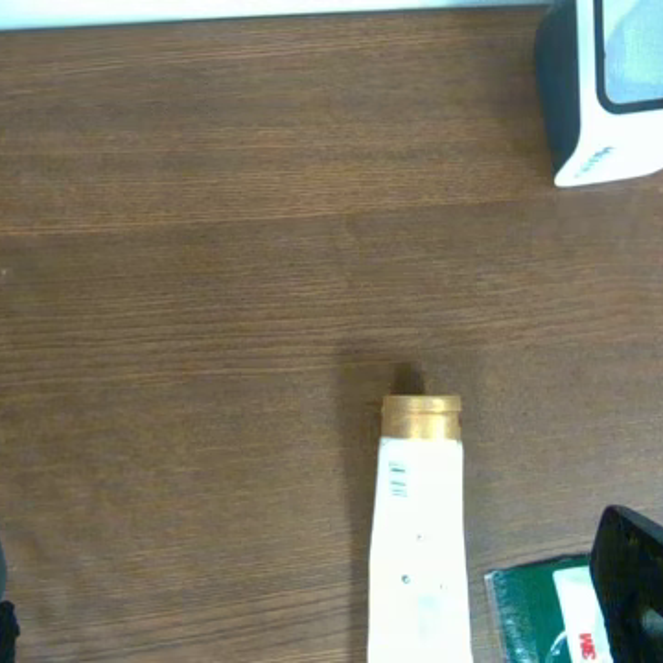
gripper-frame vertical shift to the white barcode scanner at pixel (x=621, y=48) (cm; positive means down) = -6.9
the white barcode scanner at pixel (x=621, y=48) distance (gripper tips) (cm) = 38.9
